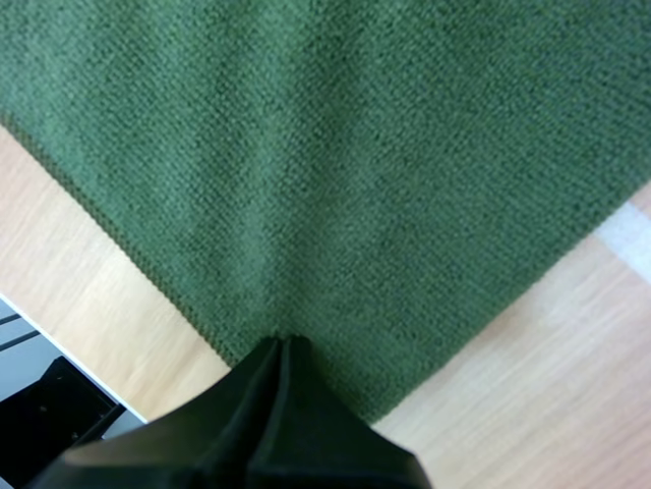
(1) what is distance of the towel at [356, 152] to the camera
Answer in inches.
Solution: roughly 3.9 in
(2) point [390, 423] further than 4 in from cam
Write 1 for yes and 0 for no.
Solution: 1
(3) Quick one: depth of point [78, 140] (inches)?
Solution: roughly 4.4 in
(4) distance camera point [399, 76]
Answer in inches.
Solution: roughly 3.8 in
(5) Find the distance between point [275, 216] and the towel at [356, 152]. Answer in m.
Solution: roughly 0.027 m
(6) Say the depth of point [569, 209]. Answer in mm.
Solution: roughly 96 mm
